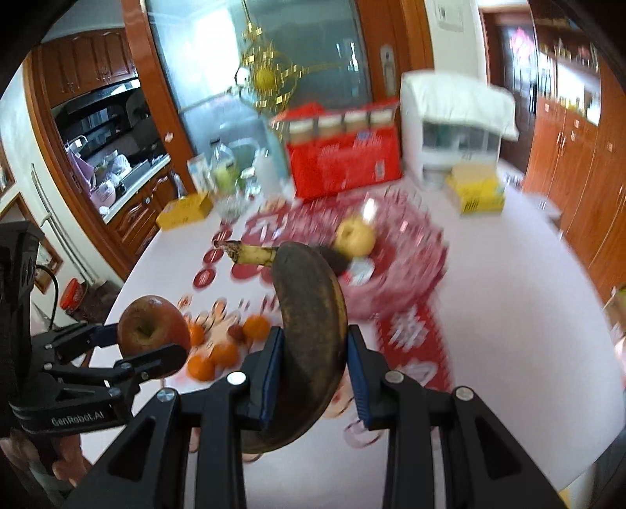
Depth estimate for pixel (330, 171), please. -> 535 millimetres
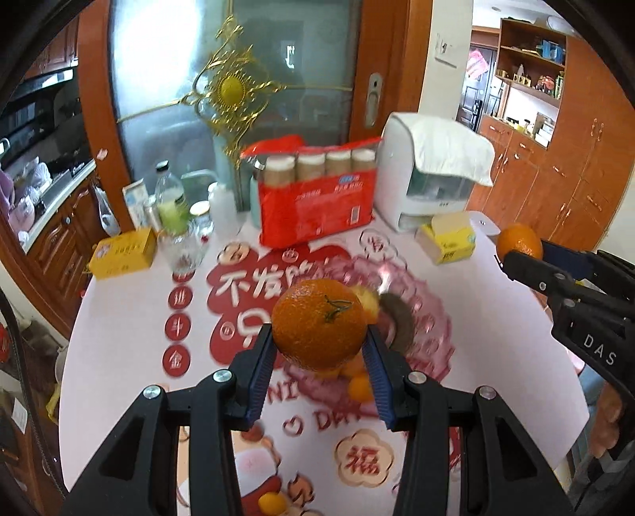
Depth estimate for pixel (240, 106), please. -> 460 millimetres
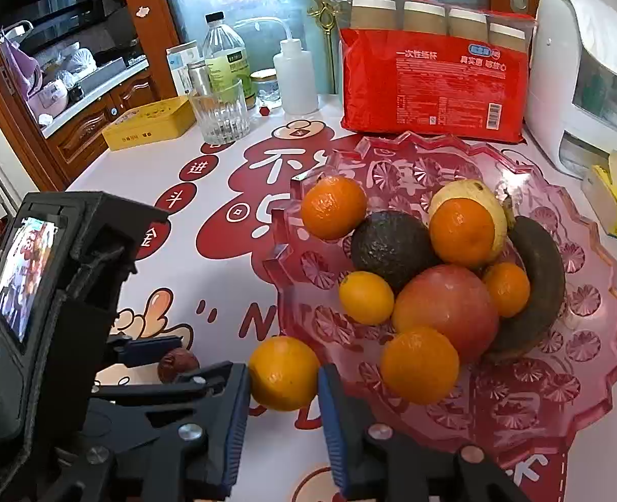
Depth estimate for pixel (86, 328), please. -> 74 millimetres
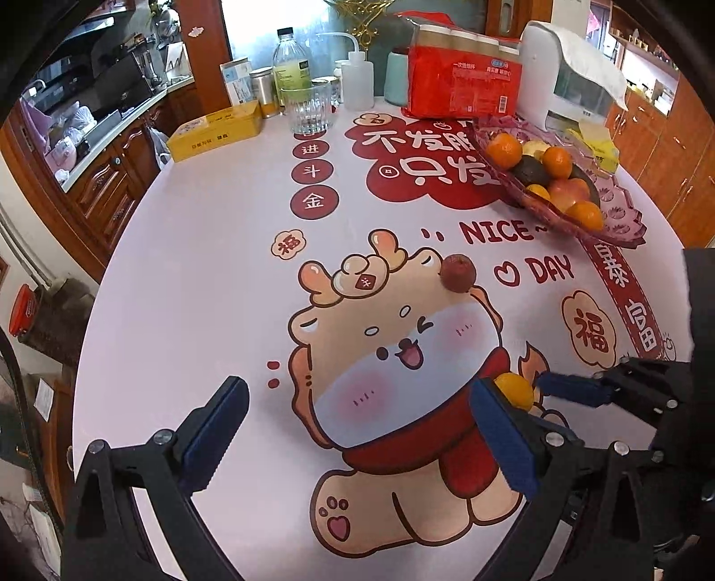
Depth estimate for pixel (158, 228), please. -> 295 millimetres
